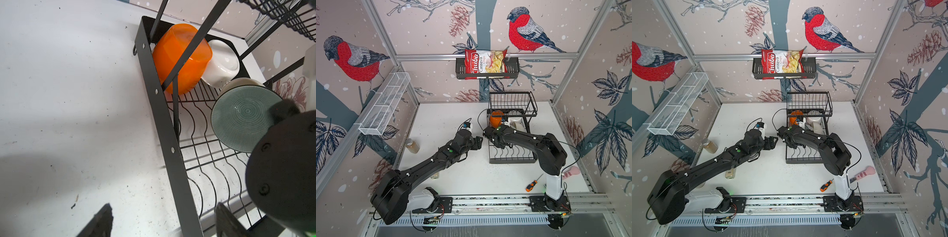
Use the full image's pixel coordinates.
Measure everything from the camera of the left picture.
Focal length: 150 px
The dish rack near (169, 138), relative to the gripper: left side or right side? Right.
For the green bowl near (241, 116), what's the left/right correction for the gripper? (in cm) Right by 14 centimetres.
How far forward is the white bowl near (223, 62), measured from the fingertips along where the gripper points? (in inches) ~12 inches.
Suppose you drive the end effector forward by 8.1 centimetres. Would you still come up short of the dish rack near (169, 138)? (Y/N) Y.
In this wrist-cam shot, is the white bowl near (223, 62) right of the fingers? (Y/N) Y.
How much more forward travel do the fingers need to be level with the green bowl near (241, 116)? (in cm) ~17 centimetres.
